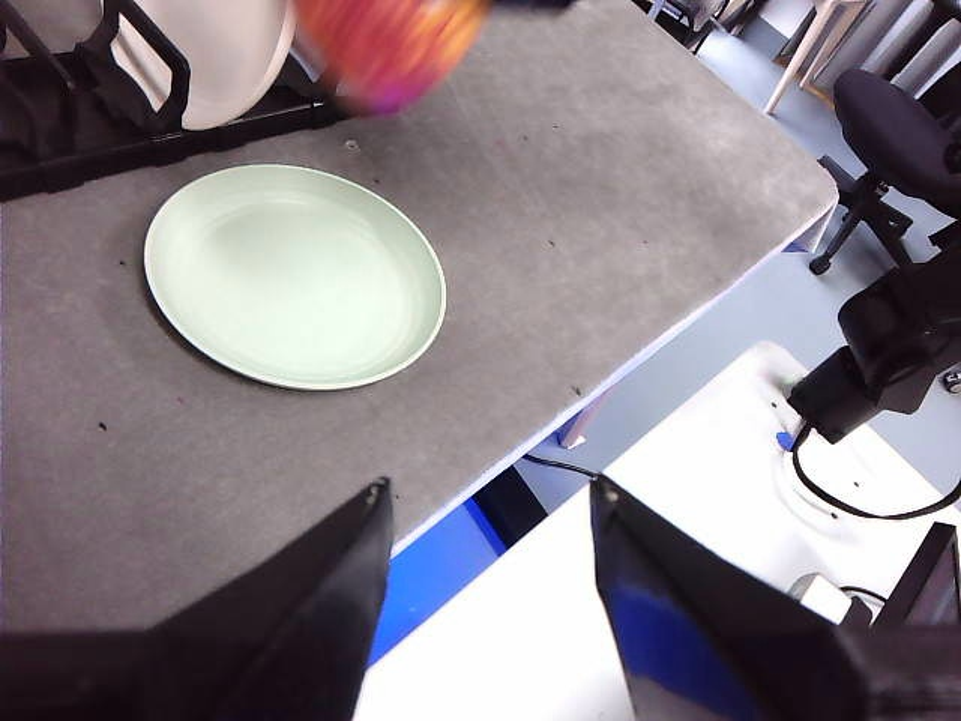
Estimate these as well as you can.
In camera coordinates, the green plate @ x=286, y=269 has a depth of 488 millimeters.
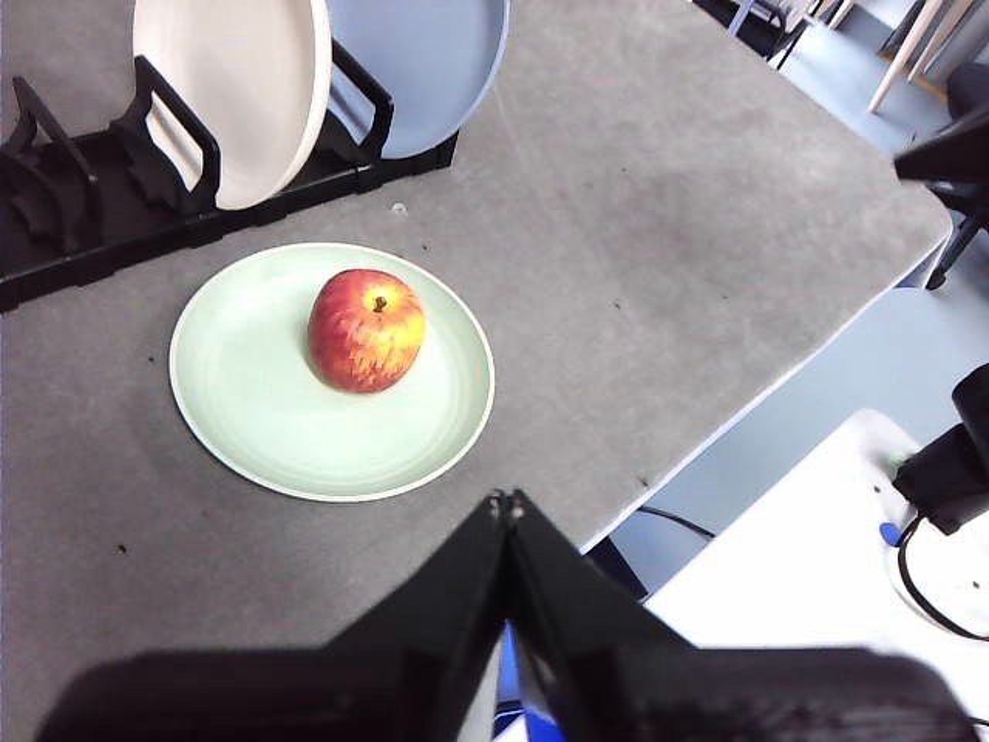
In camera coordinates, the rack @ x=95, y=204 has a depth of 424 millimeters.
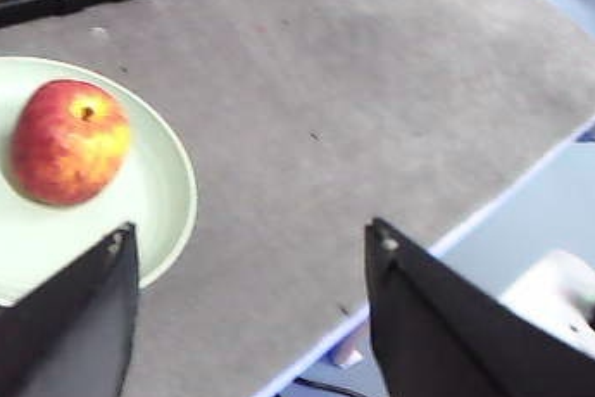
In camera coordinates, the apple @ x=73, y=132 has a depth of 471 millimeters.
